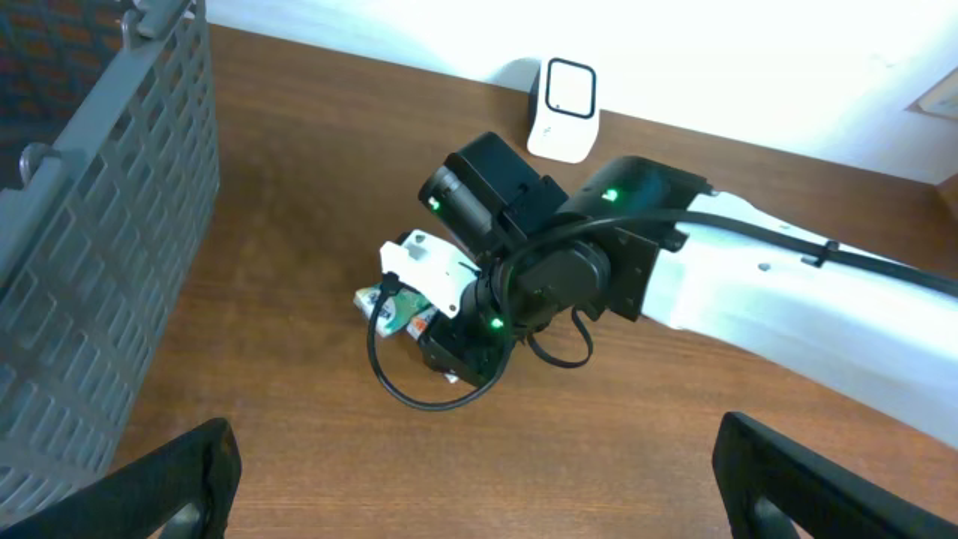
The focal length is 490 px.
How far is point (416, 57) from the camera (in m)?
0.712
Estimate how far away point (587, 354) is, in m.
0.545
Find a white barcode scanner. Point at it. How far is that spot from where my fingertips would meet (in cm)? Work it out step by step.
Where the fingertips would meet: at (476, 442), depth: about 9.5 cm
White barcode scanner: at (563, 96), depth: about 65.8 cm
Ahead = object depth - fingertip depth = 65.8 - 9.5 = 56.3 cm
Right of the fingertips: about 11.3 cm
Down from the fingertips: about -26.9 cm
Distance = sqrt(ahead^2 + right^2 + down^2) = sqrt(56.3^2 + 11.3^2 + (-26.9)^2) = 63.4 cm
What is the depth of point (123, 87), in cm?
25.0
